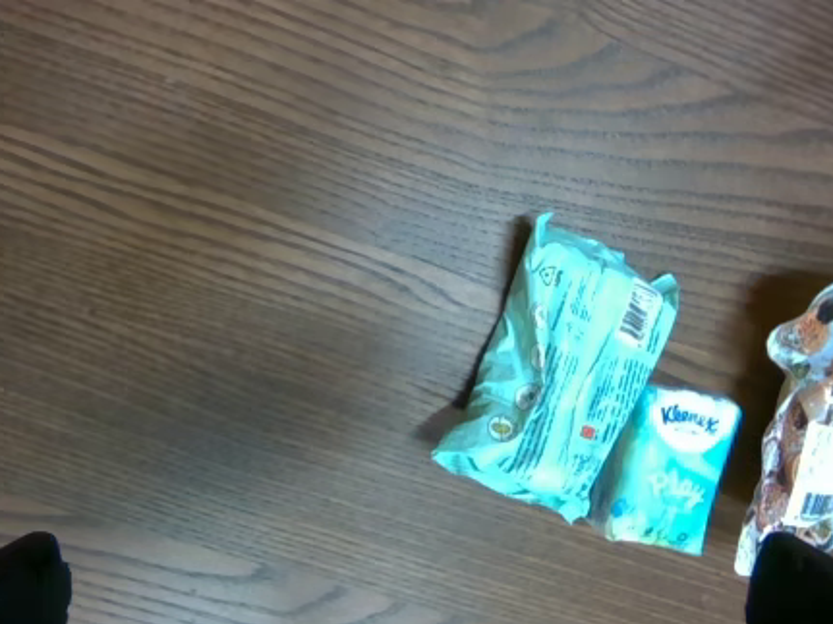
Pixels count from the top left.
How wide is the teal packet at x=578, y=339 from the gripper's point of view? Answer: Probably around 6.9 centimeters.
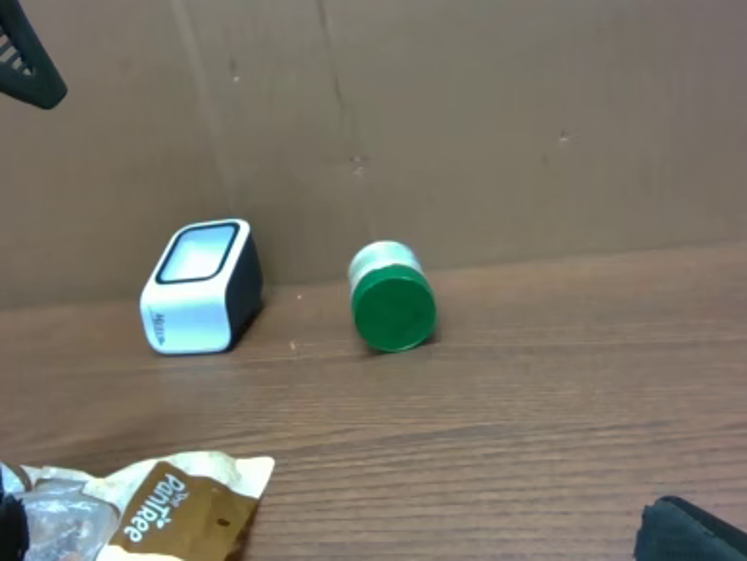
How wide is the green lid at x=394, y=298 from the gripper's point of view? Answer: Probably around 6.2 centimeters.
